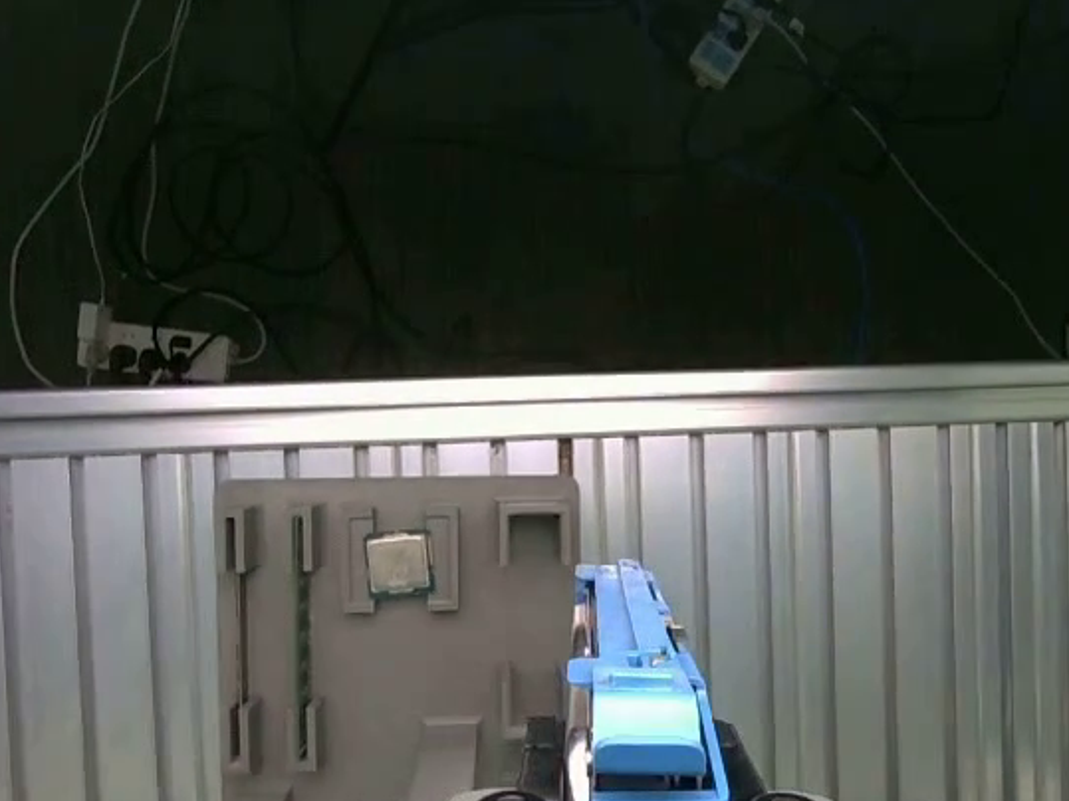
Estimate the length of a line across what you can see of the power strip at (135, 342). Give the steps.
Actual size ≈ 22.9 cm
Opposite edges: (78, 334), (233, 357)
Size in the image = √((233 - 78)² + (357 - 334)²) = 157 px
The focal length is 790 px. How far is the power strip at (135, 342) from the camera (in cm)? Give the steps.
Depth = focal length × actual size / size in the image = 790 × 22.9 / 157 = 115.2 cm
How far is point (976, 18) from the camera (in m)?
1.361
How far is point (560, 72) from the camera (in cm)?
129.2
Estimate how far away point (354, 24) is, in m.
1.258
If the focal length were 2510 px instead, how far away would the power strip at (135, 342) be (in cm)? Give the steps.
Depth = focal length × actual size / size in the image = 2510 × 22.9 / 157 = 366.1 cm
